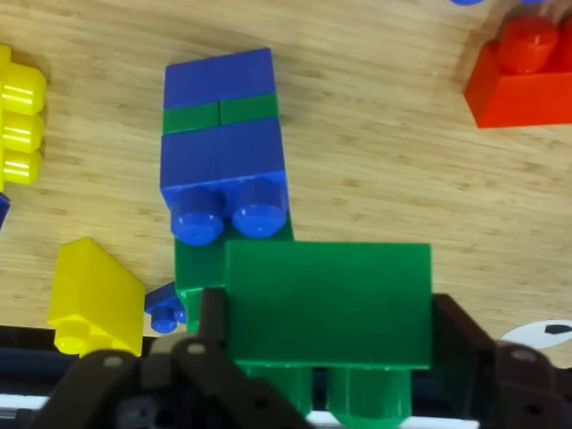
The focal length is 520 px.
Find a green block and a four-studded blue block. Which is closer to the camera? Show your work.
Green block: at (245, 110), depth: about 27.4 cm
Four-studded blue block: at (163, 306), depth: about 51.7 cm
Comparison: 27.4 < 51.7
Closer: green block
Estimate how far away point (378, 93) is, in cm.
33.3
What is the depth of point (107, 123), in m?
0.347
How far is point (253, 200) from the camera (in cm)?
24.5
